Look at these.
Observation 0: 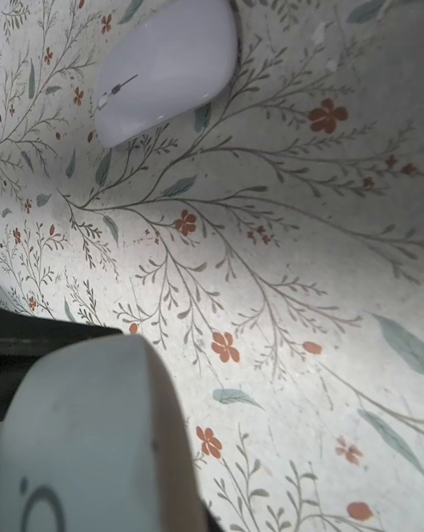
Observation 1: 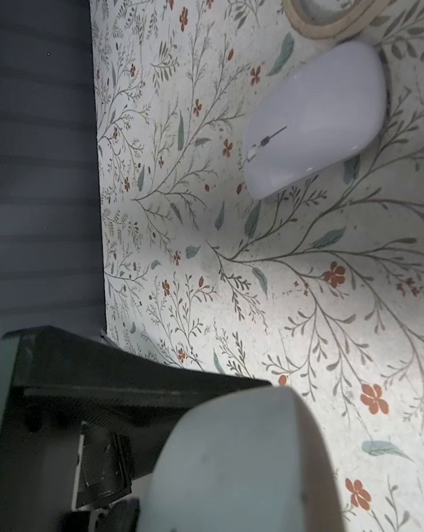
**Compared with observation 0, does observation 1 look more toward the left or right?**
left

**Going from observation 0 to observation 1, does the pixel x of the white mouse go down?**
no

